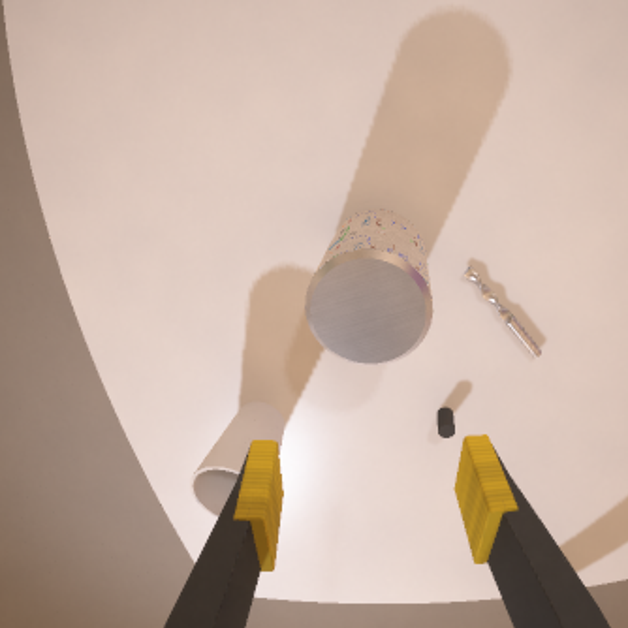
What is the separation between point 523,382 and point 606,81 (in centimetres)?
26.4

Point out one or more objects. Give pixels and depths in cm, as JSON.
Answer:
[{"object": "cap", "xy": [446, 422], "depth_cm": 38.8}, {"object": "can", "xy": [371, 290], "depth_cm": 25.5}, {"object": "cup", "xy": [232, 454], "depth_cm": 36.2}]

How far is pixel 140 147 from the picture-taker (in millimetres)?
354

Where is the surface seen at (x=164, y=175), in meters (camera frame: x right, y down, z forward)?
(-0.125, -0.114, 0.362)

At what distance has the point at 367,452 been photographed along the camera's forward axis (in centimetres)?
44.6

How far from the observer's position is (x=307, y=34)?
0.972 feet

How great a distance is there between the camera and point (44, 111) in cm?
35.2

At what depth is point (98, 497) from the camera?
1603 millimetres

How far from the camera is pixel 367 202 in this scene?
343 millimetres

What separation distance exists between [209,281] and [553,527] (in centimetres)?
46.7

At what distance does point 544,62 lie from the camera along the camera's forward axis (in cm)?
27.2

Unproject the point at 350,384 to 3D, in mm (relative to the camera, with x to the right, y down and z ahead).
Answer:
(33, 64, 415)

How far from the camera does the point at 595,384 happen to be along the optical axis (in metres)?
0.37
